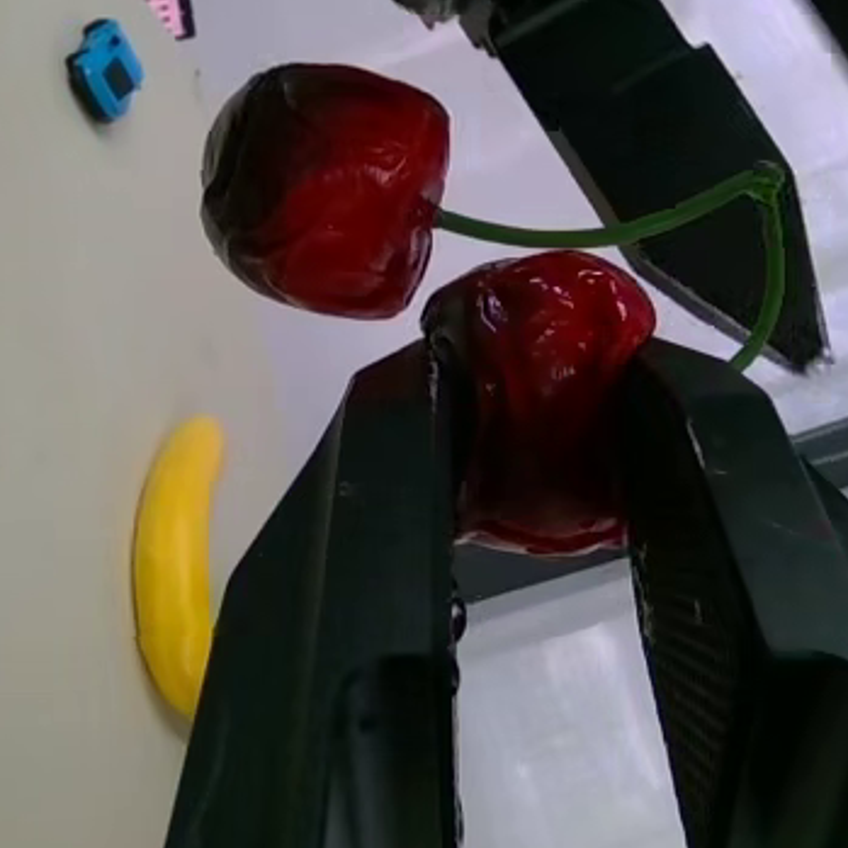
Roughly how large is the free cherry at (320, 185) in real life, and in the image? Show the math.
Actual size ≈ 2.8 cm
Edges: (295, 306), (346, 66)
Size in the image = √((346 − 295)² + (306 − 66)²) = 245 px
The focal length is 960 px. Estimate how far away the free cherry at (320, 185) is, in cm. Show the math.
Depth = focal length × actual size / size in the image = 960 × 2.8 / 245 = 11.0 cm
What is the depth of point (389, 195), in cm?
10.8
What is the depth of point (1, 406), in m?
0.378
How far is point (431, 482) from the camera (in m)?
0.071
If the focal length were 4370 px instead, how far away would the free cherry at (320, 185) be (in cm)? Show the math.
Depth = focal length × actual size / size in the image = 4370 × 2.8 / 245 = 49.9 cm
